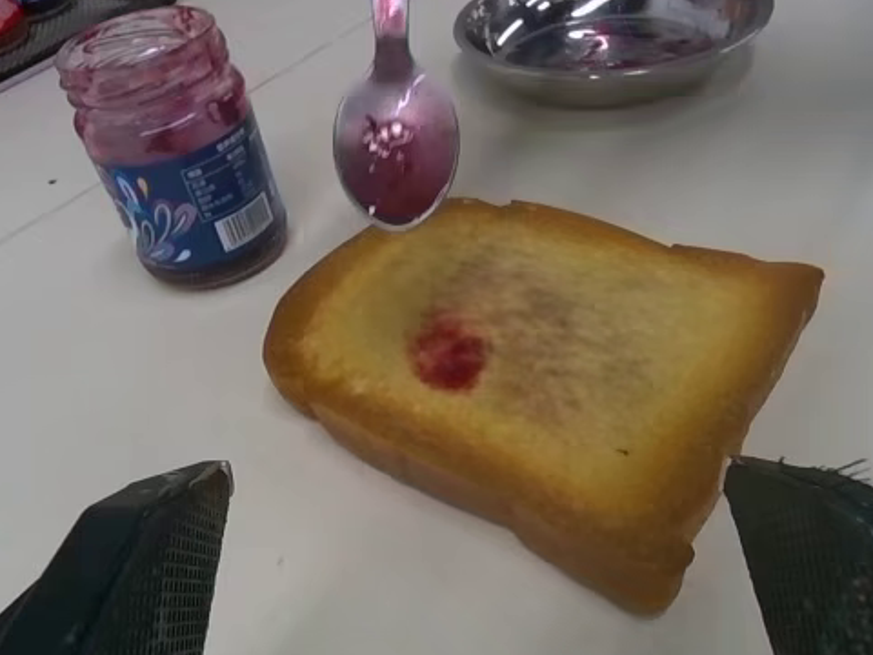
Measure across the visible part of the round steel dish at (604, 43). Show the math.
Actual size ≈ 12.5 cm
Edge pixels: (457, 43), (750, 43)
Apparent size = 750 − 457 = 293 px
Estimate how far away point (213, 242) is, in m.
0.253
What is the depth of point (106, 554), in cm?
6.9
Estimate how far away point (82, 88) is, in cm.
21.6
